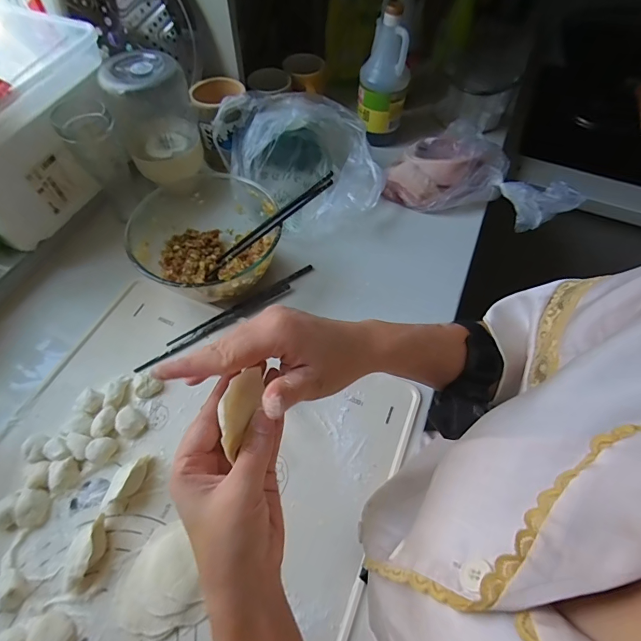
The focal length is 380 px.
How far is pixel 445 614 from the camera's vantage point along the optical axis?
17.5cm

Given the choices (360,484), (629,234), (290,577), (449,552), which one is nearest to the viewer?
(449,552)

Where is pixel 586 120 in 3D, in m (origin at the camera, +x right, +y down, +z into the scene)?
(0.640, -0.482, 0.927)

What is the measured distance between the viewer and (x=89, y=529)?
39.5 centimetres

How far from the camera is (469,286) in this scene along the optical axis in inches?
37.39

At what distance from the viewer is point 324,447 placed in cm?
45.7

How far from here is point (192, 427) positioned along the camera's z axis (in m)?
0.255

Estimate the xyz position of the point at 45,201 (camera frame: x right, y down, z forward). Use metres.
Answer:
(-0.389, -0.168, 0.545)

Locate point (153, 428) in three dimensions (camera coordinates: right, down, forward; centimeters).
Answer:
(-20.2, 13.0, 46.5)

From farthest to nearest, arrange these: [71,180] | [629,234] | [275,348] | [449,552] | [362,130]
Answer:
1. [629,234]
2. [362,130]
3. [71,180]
4. [275,348]
5. [449,552]

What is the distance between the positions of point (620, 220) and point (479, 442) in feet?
2.892

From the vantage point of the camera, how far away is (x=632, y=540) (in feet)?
0.478

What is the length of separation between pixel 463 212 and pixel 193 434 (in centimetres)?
58.8

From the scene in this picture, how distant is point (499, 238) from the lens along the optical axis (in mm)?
870

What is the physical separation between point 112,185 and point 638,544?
695 mm

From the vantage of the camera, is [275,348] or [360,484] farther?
[360,484]

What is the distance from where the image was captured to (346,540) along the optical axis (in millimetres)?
408

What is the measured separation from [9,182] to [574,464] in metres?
0.645

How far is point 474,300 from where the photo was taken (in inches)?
37.53

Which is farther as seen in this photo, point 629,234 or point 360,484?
point 629,234

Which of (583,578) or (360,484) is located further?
(360,484)

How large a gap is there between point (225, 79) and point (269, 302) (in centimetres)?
40.4

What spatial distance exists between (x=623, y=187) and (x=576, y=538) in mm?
978
